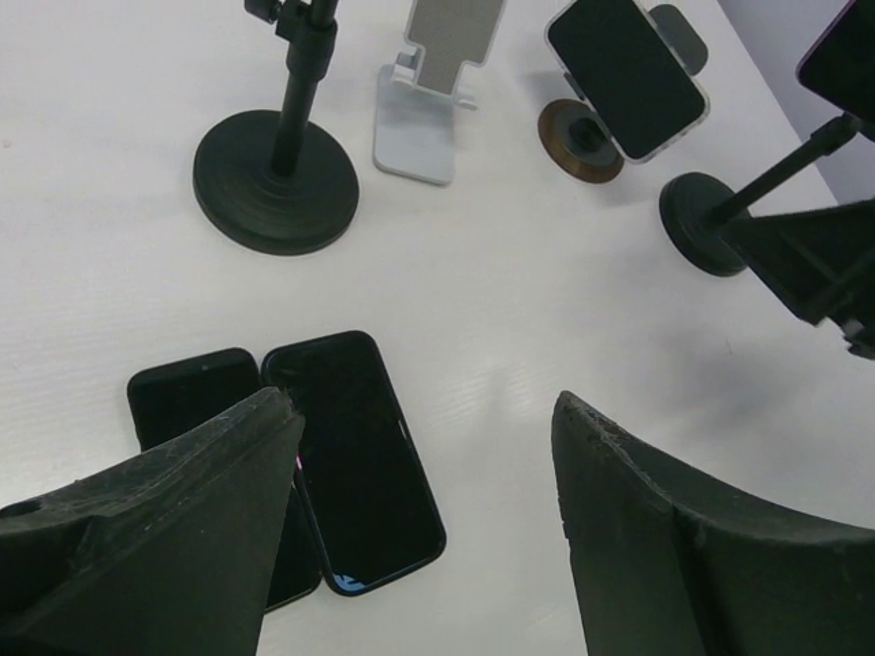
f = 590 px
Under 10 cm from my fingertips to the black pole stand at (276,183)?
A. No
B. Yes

A. No

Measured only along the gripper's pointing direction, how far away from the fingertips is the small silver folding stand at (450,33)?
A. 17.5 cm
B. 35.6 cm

B. 35.6 cm

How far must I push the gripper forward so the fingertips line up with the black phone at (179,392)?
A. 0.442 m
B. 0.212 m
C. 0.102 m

C. 0.102 m

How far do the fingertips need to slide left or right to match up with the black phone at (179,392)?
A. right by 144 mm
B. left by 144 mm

B. left by 144 mm

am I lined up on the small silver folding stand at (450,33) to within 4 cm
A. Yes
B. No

B. No

